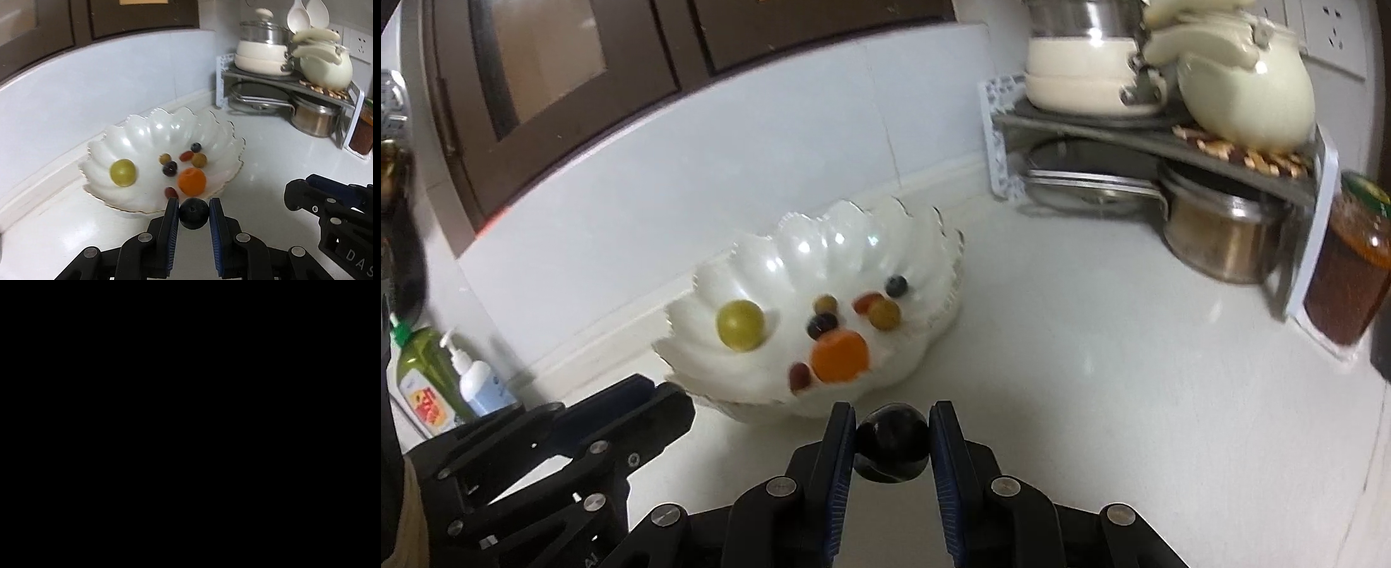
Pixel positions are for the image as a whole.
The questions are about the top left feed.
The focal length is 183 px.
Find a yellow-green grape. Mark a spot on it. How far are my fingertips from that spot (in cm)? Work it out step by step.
Where the fingertips would meet: pixel (193, 204), depth ~ 13.1 cm
Yellow-green grape: pixel (123, 172), depth ~ 29.1 cm
Forward = object depth - fingertip depth = 29.1 - 13.1 = 16.0 cm
Right of the fingertips ~ -11.9 cm
Down from the fingertips ~ -0.8 cm
Straight-line distance = sqrt(forward**2 + right**2 + down**2) = sqrt(16.0**2 + (-11.9)**2 + (-0.8)**2) = 20.0 cm
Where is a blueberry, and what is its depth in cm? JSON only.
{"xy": [196, 147], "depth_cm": 37.2}
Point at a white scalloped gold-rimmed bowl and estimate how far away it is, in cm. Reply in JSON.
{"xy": [142, 139], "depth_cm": 39.9}
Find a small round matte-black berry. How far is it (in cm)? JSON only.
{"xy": [193, 212], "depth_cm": 11.7}
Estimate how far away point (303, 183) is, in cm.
12.8
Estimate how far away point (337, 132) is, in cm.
44.1
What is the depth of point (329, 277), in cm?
4.5
